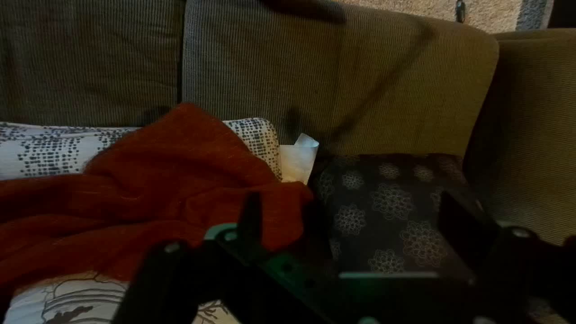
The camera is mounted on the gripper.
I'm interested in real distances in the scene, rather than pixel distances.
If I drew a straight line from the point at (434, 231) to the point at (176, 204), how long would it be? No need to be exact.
about 54 centimeters
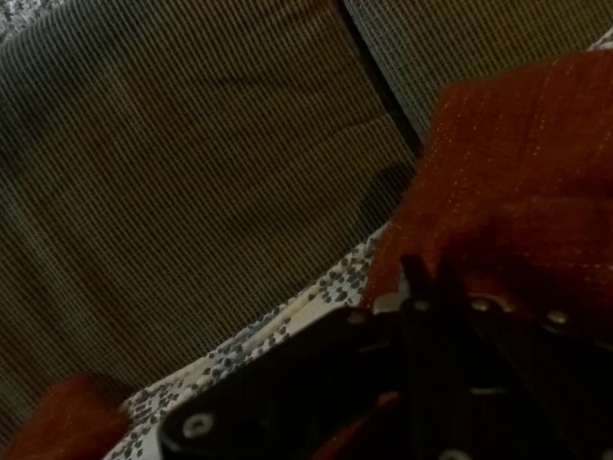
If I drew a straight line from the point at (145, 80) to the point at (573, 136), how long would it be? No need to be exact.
about 33 centimeters
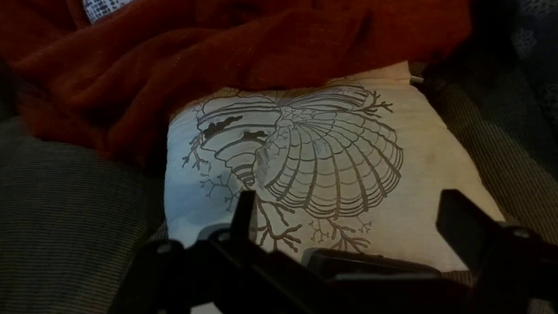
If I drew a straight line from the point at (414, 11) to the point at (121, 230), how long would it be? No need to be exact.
about 56 centimeters
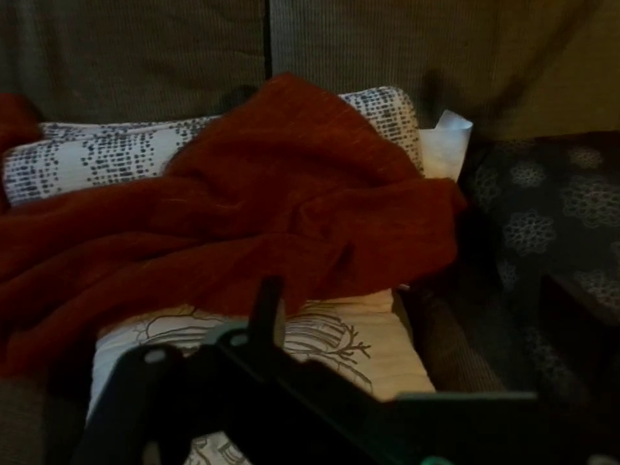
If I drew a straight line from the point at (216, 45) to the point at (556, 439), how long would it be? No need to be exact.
about 74 centimeters
